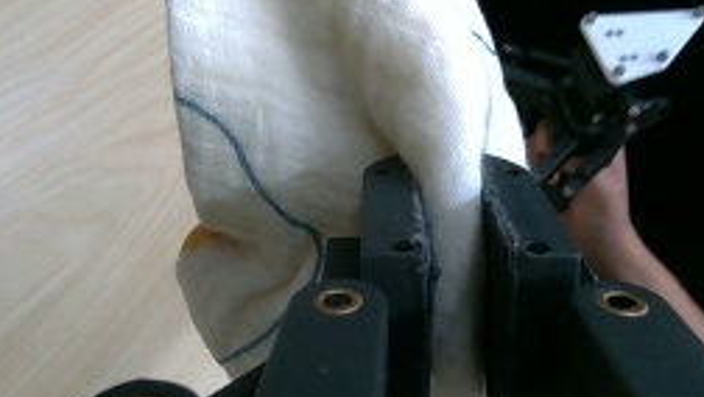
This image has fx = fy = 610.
Q1. depth of the point at (264,227)
[centimeters]
A1. About 11.3 cm.

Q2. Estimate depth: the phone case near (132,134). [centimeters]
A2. Not visible.

Q3. Answer this for the image: the point at (560,191) closer to the camera than the point at (127,130)? (Y/N)
A3. N.

Q4. At which pixel can you see the cloth, and how far away, in centimeters?
A4. (328,71), 10.4 cm

